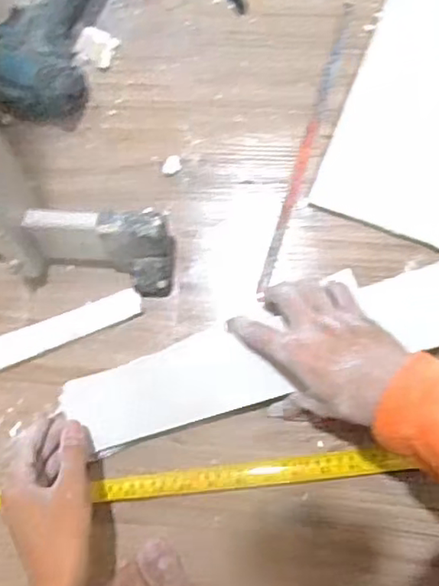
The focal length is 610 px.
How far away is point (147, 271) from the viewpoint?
558 mm

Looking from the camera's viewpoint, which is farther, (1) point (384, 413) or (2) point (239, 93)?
(2) point (239, 93)

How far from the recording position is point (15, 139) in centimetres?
61.5

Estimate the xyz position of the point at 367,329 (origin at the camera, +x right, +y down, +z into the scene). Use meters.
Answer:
(0.115, 0.028, 0.480)

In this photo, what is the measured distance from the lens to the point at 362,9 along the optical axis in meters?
0.610

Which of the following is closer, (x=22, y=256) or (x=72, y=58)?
(x=22, y=256)

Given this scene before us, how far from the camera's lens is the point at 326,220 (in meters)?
0.585

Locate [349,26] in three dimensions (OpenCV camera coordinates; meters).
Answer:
(0.127, -0.261, 0.610)

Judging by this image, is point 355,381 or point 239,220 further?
point 239,220

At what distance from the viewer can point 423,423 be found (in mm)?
408

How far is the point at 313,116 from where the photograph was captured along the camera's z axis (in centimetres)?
60.0

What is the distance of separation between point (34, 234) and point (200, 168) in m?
0.174

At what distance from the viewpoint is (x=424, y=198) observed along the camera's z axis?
579 mm

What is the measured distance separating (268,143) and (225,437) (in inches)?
11.27

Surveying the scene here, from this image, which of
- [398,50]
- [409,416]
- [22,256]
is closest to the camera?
[409,416]

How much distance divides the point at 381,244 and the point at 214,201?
16.3cm

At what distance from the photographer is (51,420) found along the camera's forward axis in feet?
1.845

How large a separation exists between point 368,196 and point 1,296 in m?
0.369

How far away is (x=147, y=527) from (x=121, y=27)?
0.497 m

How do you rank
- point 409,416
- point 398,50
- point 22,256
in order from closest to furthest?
point 409,416 → point 22,256 → point 398,50

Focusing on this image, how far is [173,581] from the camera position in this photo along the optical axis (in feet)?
1.741

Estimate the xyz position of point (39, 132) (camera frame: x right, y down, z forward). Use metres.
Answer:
(-0.183, -0.163, 0.617)

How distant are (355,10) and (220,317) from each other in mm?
330
